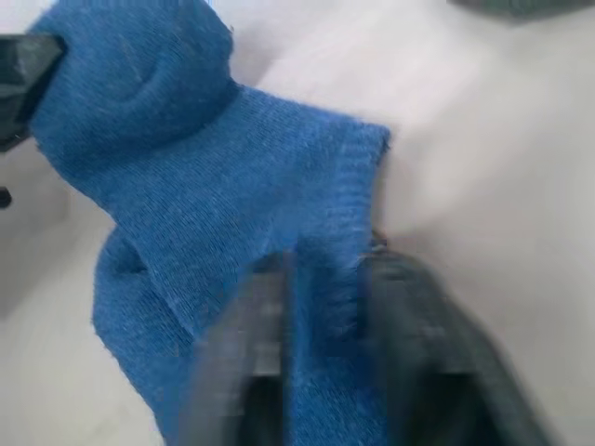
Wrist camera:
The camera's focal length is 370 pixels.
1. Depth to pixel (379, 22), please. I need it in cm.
Maybe 15.2 cm.
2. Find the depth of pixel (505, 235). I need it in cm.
Somewhere near 11.0 cm.
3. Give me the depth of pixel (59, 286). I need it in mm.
Looks like 175 mm.
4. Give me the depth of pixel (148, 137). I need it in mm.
123 mm.
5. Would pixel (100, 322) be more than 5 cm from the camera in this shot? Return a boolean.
true
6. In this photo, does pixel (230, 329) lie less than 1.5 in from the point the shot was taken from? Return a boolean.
false
